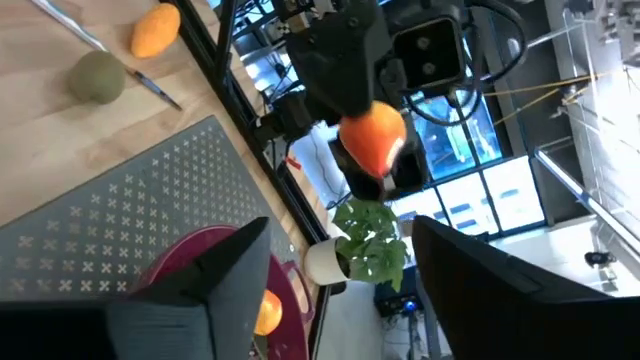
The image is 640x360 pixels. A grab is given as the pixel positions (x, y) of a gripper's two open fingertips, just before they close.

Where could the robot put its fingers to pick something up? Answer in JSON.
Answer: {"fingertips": [[66, 54], [119, 107]]}

